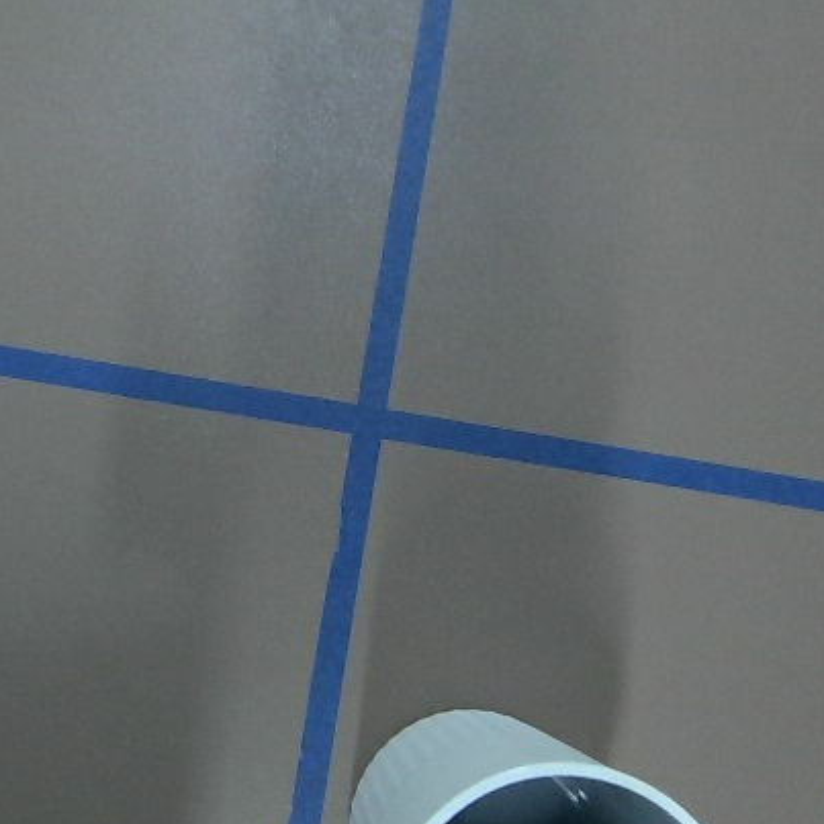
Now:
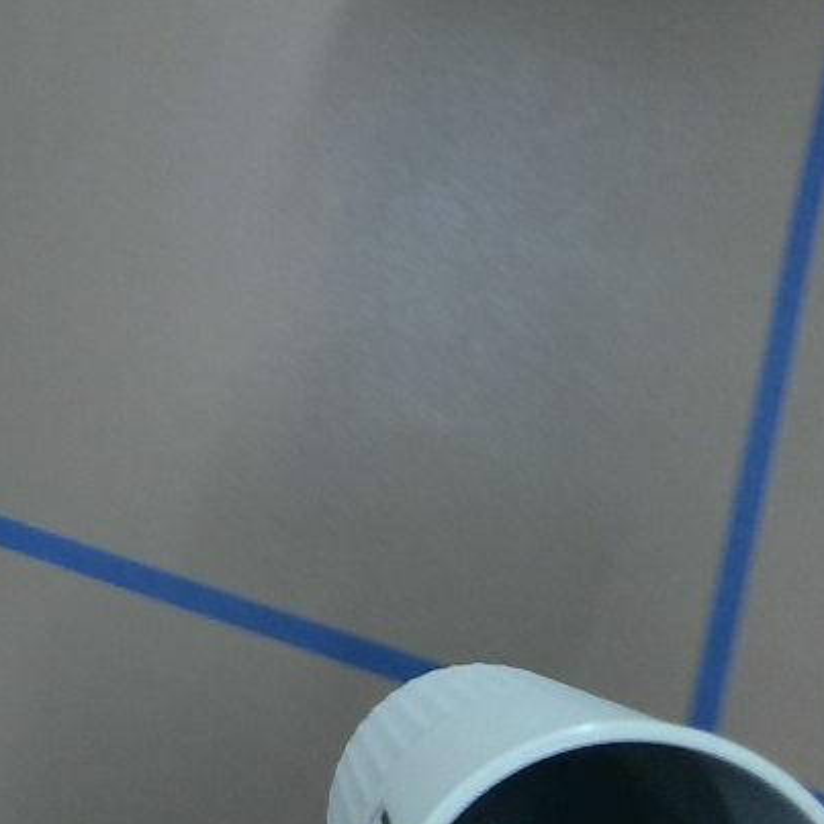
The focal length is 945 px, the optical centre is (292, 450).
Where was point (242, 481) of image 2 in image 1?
out of view
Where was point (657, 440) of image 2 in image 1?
[319, 109]
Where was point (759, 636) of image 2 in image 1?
[436, 292]
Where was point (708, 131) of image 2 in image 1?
out of view
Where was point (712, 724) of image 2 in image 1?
[395, 384]
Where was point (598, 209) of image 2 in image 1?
out of view
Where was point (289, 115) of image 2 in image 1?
out of view
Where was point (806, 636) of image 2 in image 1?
[483, 285]
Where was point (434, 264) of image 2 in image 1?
out of view
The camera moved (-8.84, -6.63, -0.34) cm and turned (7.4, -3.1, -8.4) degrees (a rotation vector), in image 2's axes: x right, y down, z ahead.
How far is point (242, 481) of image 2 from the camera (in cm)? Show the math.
Match in image 1: out of view, so can't triangulate
Estimated depth ~ 32.9 cm
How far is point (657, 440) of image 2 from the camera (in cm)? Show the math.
Match in image 1: (319, 109)
Lens distortion: small
Without the rotation = (319, 109) rotated by (-7.4, 3.1, 8.4) degrees = (408, 251)
Shift in x = 408 - 657 = -249 px
Pixels from centre = 408 - 292 = 116 px
Depth = (focal length * move right - pixels from centre * move ahead) / shift = (945 * (-8.84) - 116 * (-0.34)) / (-249) = (-8353.8 - (-39.44)) / (-249) = -8314.36 / (-249) = 33.4 cm
